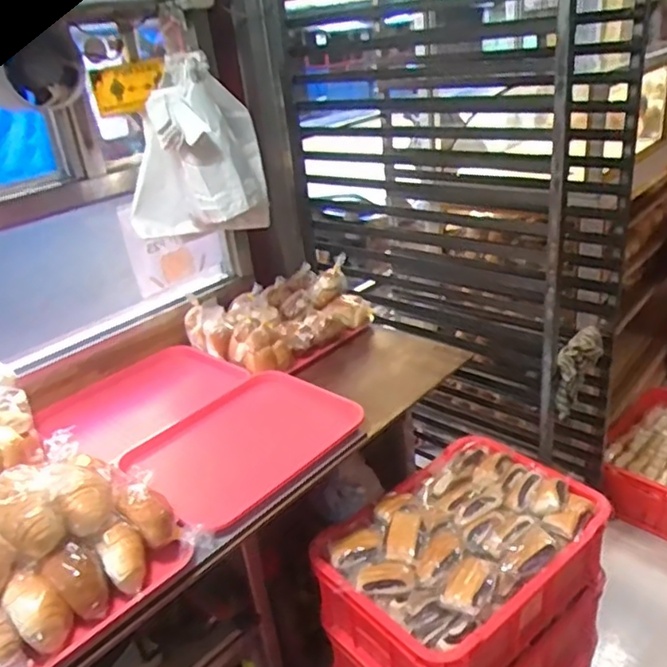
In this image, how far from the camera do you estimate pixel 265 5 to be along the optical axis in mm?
1559

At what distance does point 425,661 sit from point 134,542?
1.629 feet

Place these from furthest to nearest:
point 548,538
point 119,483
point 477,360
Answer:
point 477,360, point 548,538, point 119,483

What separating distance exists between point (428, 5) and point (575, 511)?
1.62m

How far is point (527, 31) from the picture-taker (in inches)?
101.79

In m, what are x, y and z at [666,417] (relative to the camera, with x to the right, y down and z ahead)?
(1.074, 0.271, 2.021)

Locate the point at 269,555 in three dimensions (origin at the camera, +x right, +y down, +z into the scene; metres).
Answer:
(-0.150, 0.522, 1.471)

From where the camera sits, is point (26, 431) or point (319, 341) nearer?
point (26, 431)

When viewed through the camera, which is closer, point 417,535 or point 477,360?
point 417,535

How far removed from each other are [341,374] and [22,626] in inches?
31.06

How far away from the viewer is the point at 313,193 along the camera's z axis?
8.242 ft

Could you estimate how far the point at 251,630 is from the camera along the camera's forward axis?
1.26 metres

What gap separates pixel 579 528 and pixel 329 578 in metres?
0.48

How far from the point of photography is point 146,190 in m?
1.32

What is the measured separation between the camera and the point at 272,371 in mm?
1369

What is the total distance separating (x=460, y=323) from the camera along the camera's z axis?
2057 millimetres

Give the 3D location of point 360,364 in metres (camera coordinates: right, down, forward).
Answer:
(0.064, 0.071, 1.451)

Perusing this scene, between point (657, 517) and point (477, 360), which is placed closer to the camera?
point (657, 517)

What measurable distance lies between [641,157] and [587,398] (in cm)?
78.9

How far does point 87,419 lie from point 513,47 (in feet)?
7.30

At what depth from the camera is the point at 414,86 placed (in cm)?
200.1

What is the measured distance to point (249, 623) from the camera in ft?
4.07

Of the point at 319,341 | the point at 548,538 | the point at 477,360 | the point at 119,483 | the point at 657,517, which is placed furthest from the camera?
the point at 477,360
